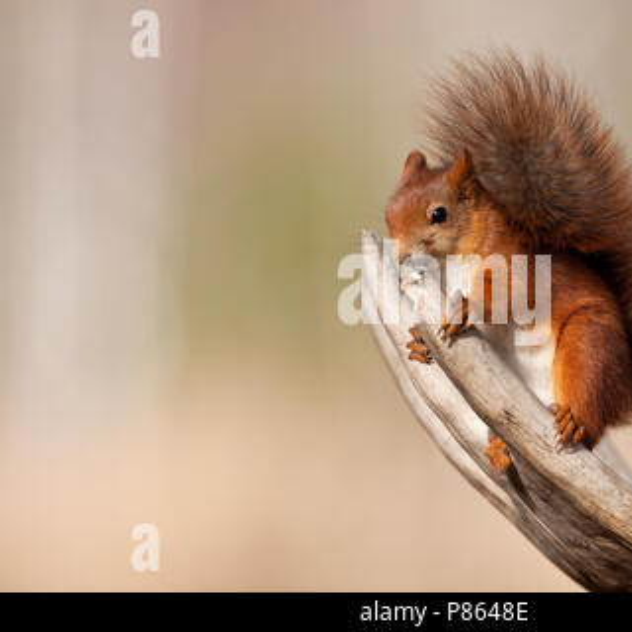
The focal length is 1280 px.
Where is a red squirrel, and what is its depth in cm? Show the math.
Pixel: (555, 212)
Endpoints: (465, 58), (627, 421)
Span in pixels = √((627 - 465)² + (421 - 58)²) = 398 px
Physical span ≈ 21.0 cm
Depth = focal length · physical span / span in pixels = 1280 · 21.0 / 398 = 67.5 cm
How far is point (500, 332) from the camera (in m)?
0.67
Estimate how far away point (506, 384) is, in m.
0.61
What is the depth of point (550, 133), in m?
0.66
